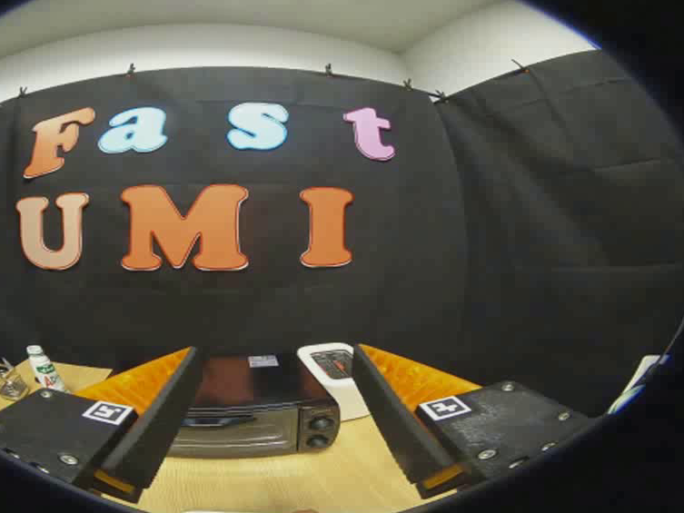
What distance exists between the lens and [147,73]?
2.404 ft

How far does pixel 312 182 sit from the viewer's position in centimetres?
94.0

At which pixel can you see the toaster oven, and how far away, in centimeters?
(253,414), 37.3 centimeters

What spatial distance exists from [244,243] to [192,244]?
0.539ft

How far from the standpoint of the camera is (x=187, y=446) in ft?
1.140

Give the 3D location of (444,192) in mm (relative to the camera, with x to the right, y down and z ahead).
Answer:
(428, -286, 1138)

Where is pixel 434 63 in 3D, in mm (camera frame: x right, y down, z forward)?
(589, -1172, 1227)

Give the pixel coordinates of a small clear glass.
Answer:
(5, 378)

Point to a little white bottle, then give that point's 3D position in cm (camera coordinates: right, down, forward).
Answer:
[45,368], at (-63.3, 30.9, 36.0)

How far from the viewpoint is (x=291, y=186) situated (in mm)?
916

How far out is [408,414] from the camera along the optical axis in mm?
89

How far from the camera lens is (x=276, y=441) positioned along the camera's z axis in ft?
1.305

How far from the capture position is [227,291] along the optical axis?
85.3 centimetres

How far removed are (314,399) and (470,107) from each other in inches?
53.19

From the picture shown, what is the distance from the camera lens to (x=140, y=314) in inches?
29.78

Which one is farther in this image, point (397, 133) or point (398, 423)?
point (397, 133)

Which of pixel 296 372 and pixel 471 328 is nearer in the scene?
pixel 296 372

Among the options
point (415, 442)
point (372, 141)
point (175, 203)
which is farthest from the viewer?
point (372, 141)

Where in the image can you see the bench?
(268, 477)

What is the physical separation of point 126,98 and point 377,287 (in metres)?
1.206

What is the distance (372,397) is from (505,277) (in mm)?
1101
